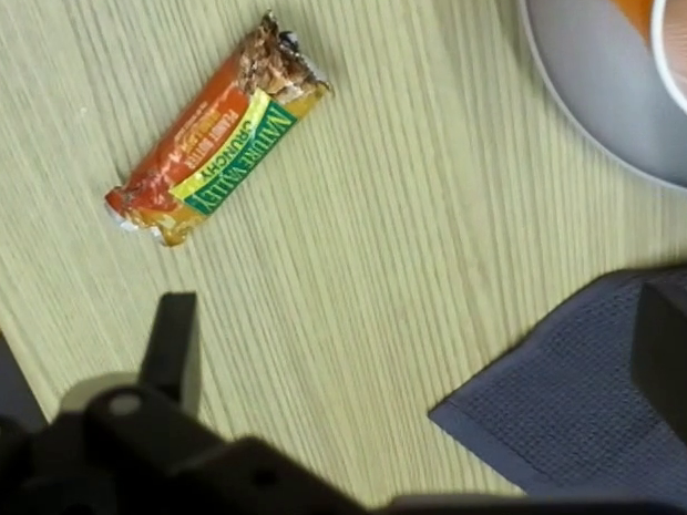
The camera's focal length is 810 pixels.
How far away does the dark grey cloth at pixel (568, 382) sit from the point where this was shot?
about 47.1 centimeters

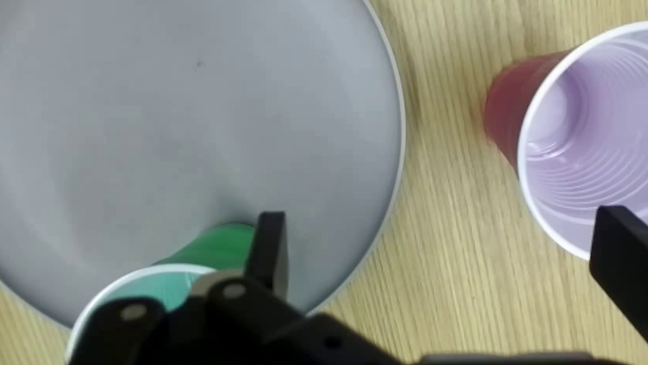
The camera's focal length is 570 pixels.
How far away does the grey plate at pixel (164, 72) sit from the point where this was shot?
about 31.6 centimeters

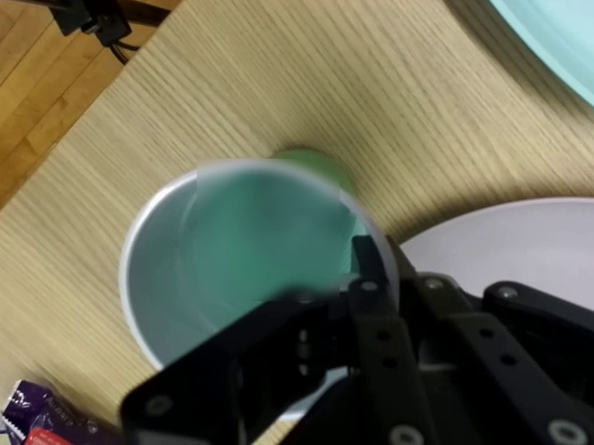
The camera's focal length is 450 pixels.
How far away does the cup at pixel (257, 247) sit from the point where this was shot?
about 22.3 centimeters

